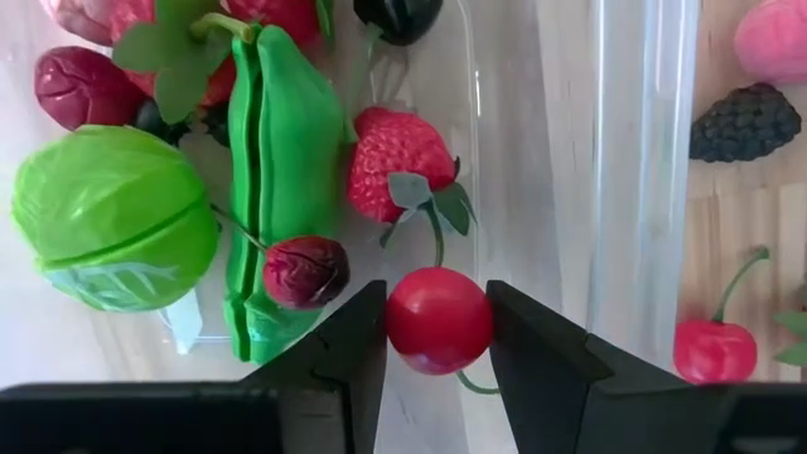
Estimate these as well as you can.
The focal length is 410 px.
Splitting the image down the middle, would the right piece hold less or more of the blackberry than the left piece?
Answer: More
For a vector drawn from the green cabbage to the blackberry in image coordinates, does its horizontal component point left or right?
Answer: Right
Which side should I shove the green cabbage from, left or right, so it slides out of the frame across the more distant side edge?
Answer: Left
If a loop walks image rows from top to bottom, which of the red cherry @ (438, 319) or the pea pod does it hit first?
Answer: The pea pod
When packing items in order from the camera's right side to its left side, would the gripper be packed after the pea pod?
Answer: No
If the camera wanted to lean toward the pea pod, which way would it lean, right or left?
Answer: Left
